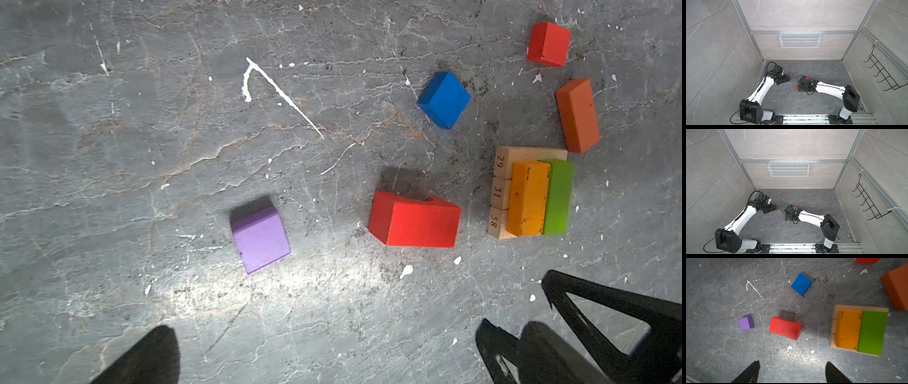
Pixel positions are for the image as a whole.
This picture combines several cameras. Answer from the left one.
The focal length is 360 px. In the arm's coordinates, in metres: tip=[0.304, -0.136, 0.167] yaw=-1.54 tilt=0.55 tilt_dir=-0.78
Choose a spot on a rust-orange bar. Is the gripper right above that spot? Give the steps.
Rust-orange bar: pixel (579, 115)
Where the gripper would land: (248, 200)
Error right in the picture ≈ 0.296 m
Error up in the picture ≈ 0.047 m
Picture right, in the arm's axes = (cos(yaw), sin(yaw)) = (cos(-1.54), sin(-1.54)) = (0.031, -1.000)
Picture up, in the arm's axes = (-sin(yaw), cos(yaw)) = (1.000, 0.031)
Move = error right * picture right + error up * picture up = 0.296 * (0.031, -1.000) + 0.047 * (1.000, 0.031) = (0.056, -0.295) m
Target = tip + move = (0.304, -0.136) + (0.056, -0.295) = (0.360, -0.431) m
Distance to move = sqrt(0.056^2 + (-0.295)^2) = 0.300 m
Lined up (within 0.02 m)? 0.300 >= 0.02, so no
